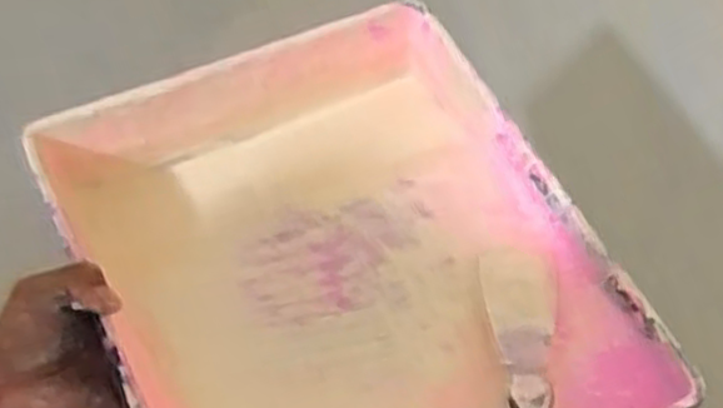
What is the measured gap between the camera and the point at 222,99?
2.024 ft

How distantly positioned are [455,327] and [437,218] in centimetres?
9.1

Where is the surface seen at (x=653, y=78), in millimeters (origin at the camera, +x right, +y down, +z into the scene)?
(341, -148, 968)

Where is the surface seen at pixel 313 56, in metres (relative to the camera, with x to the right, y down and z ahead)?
(-0.030, -0.101, 0.615)

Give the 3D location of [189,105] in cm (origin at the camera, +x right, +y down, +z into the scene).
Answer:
(-11.1, -6.5, 61.0)

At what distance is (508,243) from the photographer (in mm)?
569

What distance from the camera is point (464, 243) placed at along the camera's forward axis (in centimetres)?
57.1

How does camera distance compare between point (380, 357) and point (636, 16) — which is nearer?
point (380, 357)

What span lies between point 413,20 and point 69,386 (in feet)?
1.106

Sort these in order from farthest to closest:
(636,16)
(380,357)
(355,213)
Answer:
(636,16) → (355,213) → (380,357)

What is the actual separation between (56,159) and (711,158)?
0.708m

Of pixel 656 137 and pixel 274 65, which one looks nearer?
pixel 274 65

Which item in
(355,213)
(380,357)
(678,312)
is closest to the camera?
(380,357)

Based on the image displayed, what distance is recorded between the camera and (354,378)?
1.690 feet

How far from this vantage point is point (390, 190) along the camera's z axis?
23.76 inches

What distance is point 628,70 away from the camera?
0.990m

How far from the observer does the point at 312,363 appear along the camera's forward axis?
0.525 meters

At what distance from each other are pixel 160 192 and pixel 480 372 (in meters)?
0.276

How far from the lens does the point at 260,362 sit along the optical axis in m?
0.527

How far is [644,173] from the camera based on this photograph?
3.476 ft

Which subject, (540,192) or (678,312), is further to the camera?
(678,312)

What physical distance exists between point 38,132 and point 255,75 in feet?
0.453

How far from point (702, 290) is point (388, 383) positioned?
68.9 cm
